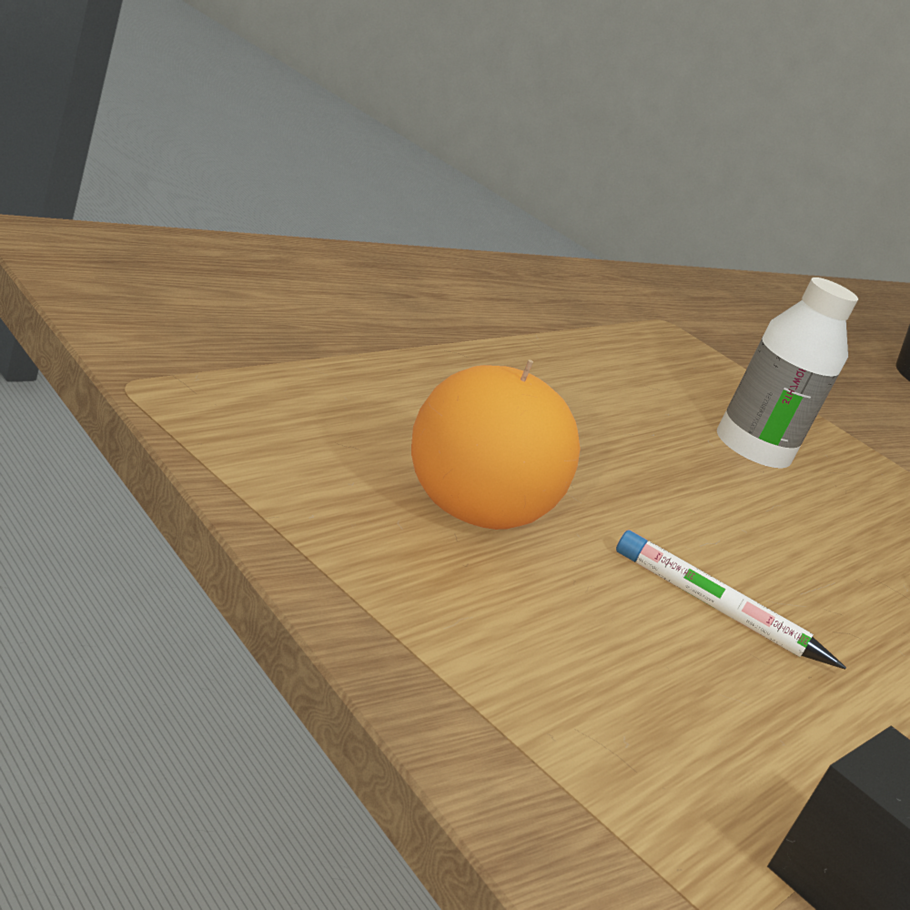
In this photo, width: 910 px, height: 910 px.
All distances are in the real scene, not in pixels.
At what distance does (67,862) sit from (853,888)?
960 mm

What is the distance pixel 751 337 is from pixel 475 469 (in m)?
0.519

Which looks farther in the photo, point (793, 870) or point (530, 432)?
point (530, 432)

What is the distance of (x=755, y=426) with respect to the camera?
819mm

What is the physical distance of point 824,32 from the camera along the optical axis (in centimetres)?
308.7

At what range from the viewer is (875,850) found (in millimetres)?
461

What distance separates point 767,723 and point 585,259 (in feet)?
1.881

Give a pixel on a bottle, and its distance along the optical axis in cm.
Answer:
[790, 377], 80.1 cm

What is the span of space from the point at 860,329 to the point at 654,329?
29.2 centimetres

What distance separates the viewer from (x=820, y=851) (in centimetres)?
47.5

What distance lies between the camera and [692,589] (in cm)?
64.4

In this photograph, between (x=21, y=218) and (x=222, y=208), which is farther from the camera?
(x=222, y=208)

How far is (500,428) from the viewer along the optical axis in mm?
592

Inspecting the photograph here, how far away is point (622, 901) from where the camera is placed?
1.478 ft

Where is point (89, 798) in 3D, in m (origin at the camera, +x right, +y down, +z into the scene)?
(-0.365, 0.343, 1.328)

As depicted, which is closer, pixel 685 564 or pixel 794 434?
pixel 685 564

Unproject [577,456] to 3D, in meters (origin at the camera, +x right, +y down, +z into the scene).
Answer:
(0.057, 0.001, 0.618)

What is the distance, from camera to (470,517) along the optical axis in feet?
2.006
